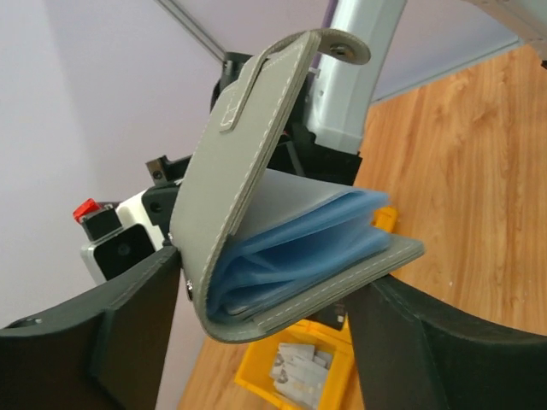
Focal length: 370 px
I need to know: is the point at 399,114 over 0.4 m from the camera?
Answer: yep
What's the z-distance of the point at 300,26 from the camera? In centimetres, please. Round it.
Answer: approx. 91 cm
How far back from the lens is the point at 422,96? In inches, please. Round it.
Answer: approx. 32 in
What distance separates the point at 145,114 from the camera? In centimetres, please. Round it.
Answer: approx. 89 cm
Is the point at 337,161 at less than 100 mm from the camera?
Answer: nope
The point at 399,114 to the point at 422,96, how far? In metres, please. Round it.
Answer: approx. 0.06 m
